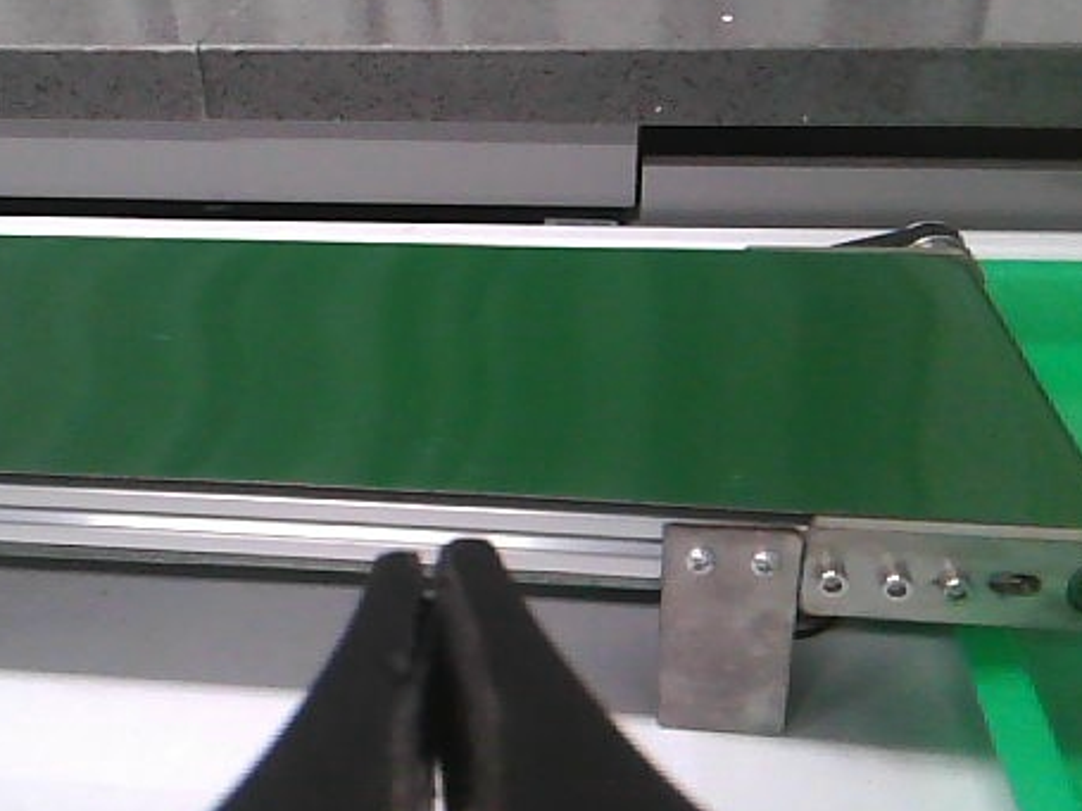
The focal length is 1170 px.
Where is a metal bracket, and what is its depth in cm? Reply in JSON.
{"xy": [728, 574], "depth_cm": 29.8}
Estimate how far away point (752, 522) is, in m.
0.29
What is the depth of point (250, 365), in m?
0.37
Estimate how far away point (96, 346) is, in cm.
38.2
